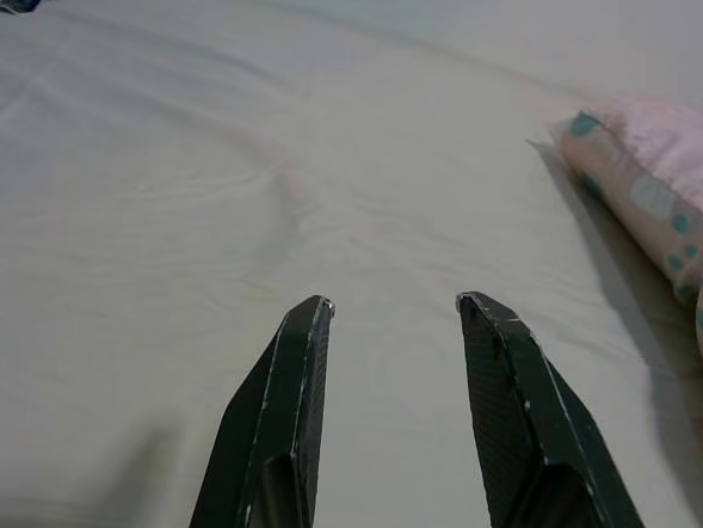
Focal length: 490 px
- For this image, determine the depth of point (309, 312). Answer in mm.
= 98
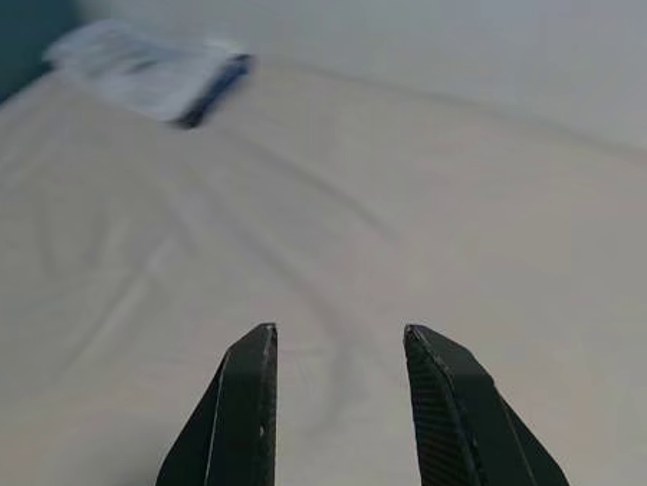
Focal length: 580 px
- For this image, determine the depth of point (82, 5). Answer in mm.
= 956
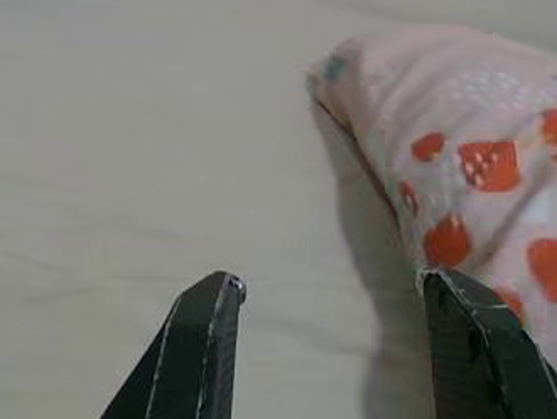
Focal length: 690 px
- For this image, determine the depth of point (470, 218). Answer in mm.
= 367
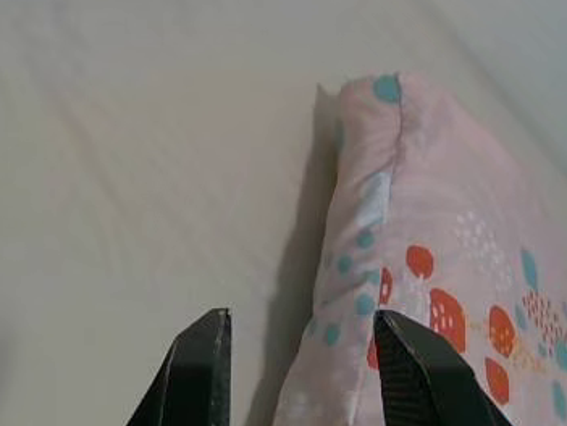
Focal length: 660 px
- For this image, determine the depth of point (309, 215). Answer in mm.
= 541
